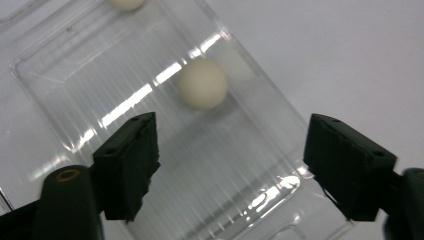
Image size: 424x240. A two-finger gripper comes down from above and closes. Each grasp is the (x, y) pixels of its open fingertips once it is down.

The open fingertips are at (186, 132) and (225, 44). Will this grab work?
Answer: Yes

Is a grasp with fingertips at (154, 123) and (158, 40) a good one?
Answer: No

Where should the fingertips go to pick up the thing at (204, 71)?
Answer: [[168, 94], [239, 78]]

